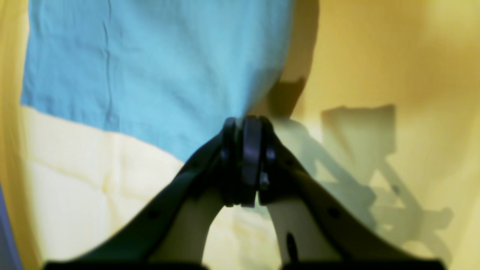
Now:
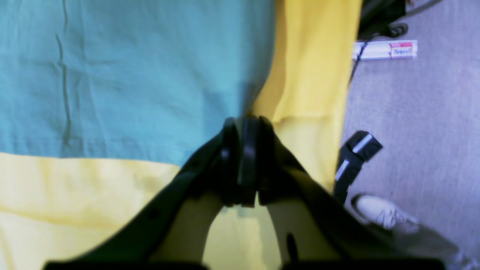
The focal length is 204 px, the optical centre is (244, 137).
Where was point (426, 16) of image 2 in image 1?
out of view
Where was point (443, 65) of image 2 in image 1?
out of view
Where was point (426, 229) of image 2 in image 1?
out of view
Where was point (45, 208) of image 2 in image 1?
hidden
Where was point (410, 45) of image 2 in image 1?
out of view
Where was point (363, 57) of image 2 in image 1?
out of view
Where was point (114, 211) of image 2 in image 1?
[251, 215]
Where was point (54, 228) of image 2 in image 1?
hidden
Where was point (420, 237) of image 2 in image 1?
out of view
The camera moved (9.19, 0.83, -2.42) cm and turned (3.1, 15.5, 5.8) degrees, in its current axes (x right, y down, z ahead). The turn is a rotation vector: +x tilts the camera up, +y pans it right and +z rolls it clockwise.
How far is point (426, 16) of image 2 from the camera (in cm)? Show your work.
In image 1: out of view, so can't triangulate
Depth ~ 78.7 cm
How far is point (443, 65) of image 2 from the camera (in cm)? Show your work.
In image 1: out of view, so can't triangulate
Depth ~ 81.3 cm
